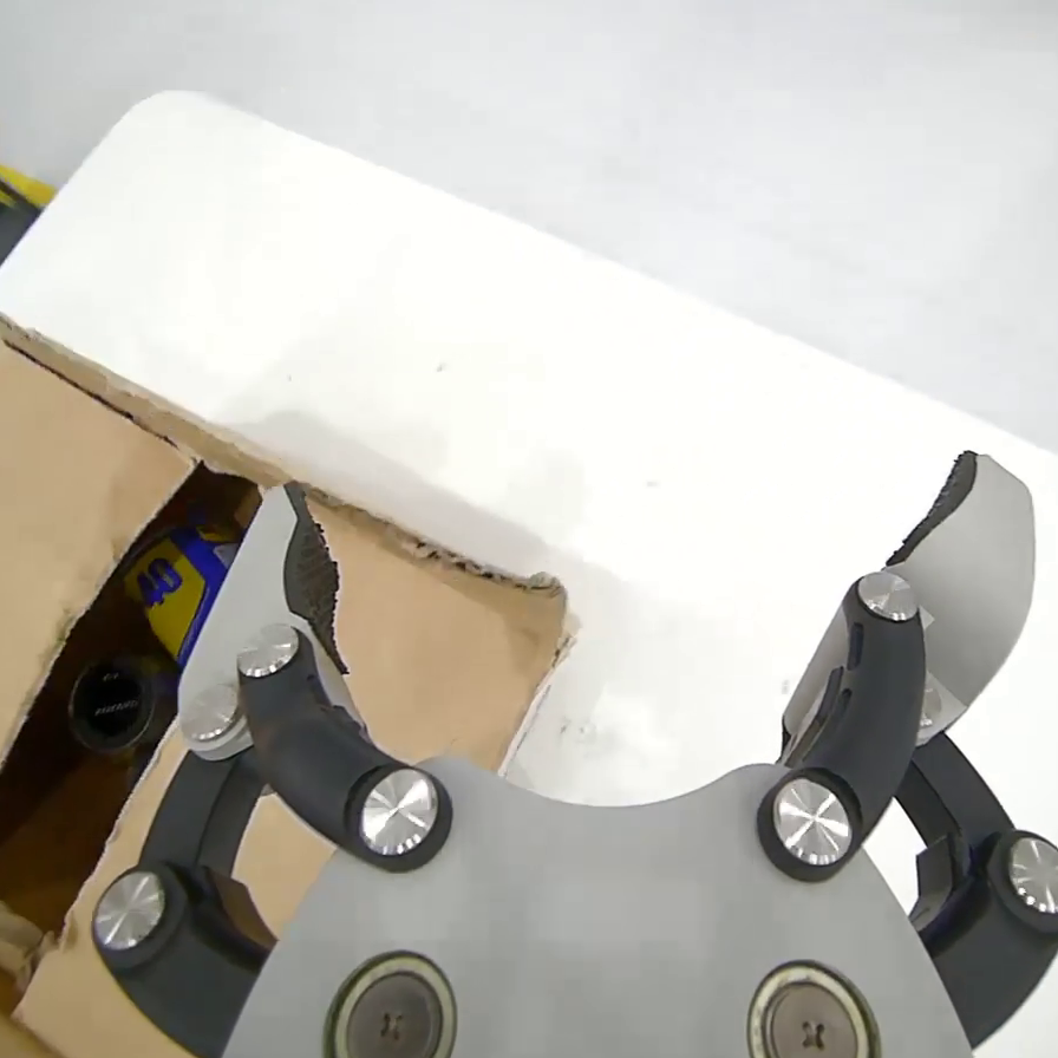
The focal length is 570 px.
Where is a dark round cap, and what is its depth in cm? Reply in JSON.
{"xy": [112, 707], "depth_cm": 31.4}
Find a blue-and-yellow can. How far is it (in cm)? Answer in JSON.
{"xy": [168, 582], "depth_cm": 32.1}
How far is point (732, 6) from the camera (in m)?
1.393
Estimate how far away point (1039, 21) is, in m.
1.405
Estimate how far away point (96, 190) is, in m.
0.471
